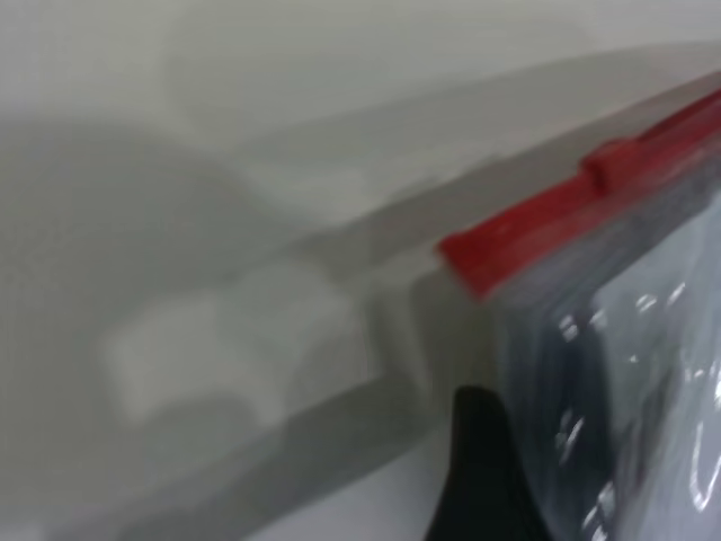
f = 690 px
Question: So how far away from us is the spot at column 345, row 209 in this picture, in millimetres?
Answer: 127 millimetres

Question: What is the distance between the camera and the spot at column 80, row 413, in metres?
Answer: 0.104 metres

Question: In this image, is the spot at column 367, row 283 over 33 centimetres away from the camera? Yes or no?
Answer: no

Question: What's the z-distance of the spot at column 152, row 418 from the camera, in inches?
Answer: 4.3 inches

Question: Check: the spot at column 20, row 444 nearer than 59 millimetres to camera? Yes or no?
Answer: no

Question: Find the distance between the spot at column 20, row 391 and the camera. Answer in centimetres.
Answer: 10.0 centimetres

